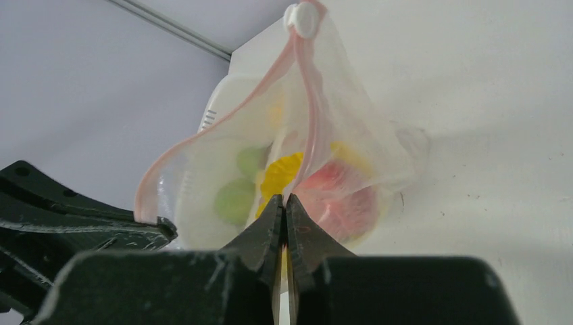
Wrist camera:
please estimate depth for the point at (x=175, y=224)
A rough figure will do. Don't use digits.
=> One hundred fifty-five millimetres
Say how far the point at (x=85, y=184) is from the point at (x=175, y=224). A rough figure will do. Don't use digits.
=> Six hundred seventy-five millimetres
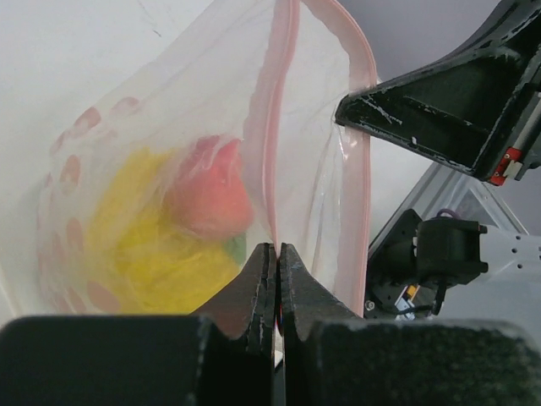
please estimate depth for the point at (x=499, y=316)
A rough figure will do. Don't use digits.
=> Six hundred sixteen millimetres
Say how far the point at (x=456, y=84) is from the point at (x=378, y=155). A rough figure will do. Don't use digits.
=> Four hundred six millimetres
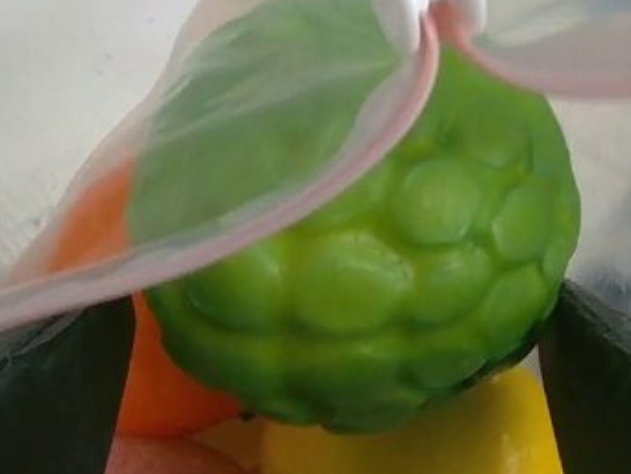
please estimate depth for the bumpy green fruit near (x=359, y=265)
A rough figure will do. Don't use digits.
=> One hundred eleven millimetres
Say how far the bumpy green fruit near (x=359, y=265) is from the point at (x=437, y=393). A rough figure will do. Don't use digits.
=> Twenty-seven millimetres
